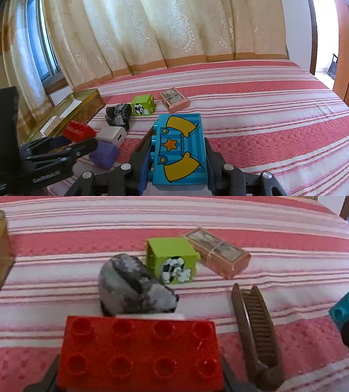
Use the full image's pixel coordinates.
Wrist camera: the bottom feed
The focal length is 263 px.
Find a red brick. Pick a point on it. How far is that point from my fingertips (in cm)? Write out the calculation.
Where the fingertips would meet: at (138, 361), depth ~ 13.1 cm
Red brick: at (141, 358), depth ~ 9.4 cm
Forward = object depth - fingertip depth = 9.4 - 13.1 = -3.7 cm
Right of the fingertips ~ 0.1 cm
Down from the fingertips ~ -1.1 cm
Total distance = sqrt(forward**2 + right**2 + down**2) = sqrt((-3.7)**2 + 0.1**2 + (-1.1)**2) = 3.9 cm
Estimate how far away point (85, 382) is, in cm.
8.7
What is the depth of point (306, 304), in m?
0.228
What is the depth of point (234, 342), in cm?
18.7
